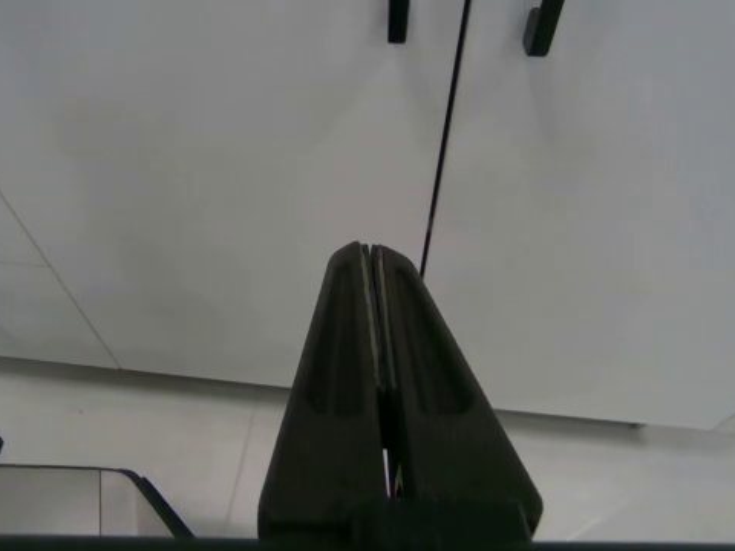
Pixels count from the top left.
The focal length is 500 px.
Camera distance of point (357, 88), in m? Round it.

Estimated at 0.32 m.

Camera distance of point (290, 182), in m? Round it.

Estimated at 0.38 m.

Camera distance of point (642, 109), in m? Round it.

Estimated at 0.33 m.

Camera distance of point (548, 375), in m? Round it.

Estimated at 0.58 m.

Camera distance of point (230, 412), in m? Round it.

Estimated at 0.69 m.

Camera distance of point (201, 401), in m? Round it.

Estimated at 0.70 m.

